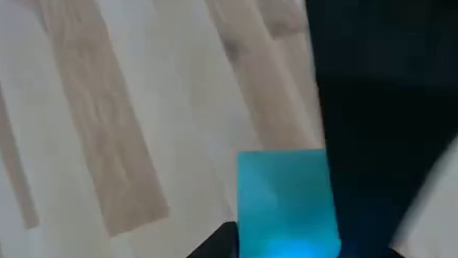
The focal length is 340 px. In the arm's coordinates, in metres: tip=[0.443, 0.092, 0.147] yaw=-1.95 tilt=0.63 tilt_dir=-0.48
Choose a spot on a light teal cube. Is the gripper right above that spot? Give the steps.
Light teal cube: pixel (287, 206)
Going straight down, the gripper lands at: (278, 235)
Error right in the image ≈ 0.000 m
Error up in the image ≈ 0.008 m
Image right, in the arm's axes = (cos(yaw), sin(yaw)) = (cos(-1.95), sin(-1.95)) = (-0.370, -0.929)
Image up, in the arm's axes = (-sin(yaw), cos(yaw)) = (0.929, -0.370)
Move = error right · image right + error up · image up = 0.000 · (-0.370, -0.929) + 0.008 · (0.929, -0.370) = (0.007, -0.003) m
New position = tip + move = (0.443, 0.092) + (0.007, -0.003) = (0.450, 0.089) m
Length of the move = √(0.007² + (-0.003)²) = 0.008 m
Lined up (within 0.02 m)? 0.008 < 0.02, so yes
